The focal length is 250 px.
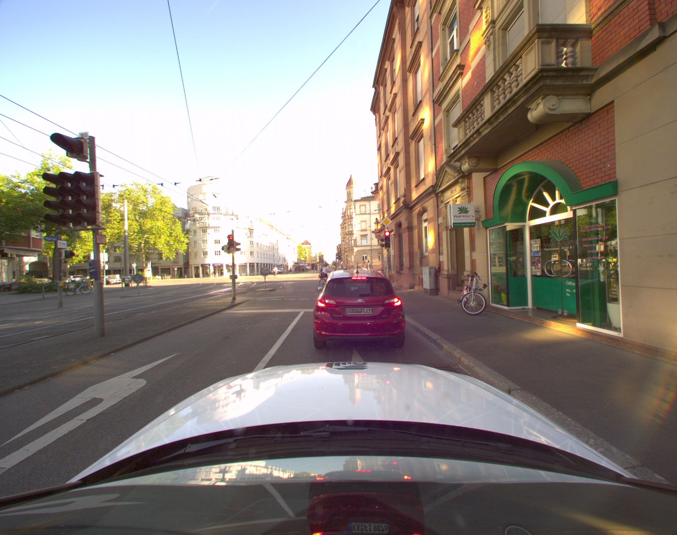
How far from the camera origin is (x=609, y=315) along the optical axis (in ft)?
14.5

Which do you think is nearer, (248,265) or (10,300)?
(10,300)

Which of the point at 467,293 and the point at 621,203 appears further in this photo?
the point at 467,293

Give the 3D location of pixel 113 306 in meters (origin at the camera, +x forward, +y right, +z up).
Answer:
(11.18, -10.14, -1.76)

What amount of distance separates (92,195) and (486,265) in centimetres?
974

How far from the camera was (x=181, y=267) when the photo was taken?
6928cm

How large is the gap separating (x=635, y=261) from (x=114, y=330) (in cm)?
1028

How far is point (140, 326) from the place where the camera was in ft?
21.1

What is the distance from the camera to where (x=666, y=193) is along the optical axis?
3.41 meters

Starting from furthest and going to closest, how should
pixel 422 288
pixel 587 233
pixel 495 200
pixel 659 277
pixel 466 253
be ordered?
1. pixel 422 288
2. pixel 466 253
3. pixel 495 200
4. pixel 587 233
5. pixel 659 277

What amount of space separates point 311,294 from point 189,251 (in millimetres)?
63069

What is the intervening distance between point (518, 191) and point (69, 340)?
1084 cm

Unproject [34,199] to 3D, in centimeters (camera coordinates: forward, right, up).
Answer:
(2359, -2878, 608)

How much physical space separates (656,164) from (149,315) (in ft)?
39.7

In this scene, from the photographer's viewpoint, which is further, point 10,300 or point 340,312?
point 10,300

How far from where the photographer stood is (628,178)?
383 cm

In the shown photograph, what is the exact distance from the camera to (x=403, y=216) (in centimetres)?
1543

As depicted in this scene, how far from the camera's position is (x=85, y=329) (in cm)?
642

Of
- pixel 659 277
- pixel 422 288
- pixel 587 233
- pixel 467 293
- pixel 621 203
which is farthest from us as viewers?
pixel 422 288

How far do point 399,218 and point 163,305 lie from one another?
43.7 ft

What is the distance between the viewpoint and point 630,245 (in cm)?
385

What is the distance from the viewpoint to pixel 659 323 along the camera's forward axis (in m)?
3.53

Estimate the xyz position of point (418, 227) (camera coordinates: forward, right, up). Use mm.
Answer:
(13813, 4122, 2065)
